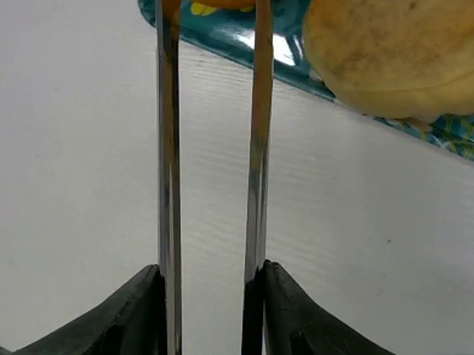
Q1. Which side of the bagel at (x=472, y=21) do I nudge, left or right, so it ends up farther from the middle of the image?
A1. Left.

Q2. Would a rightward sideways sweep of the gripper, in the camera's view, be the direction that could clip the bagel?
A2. Yes.

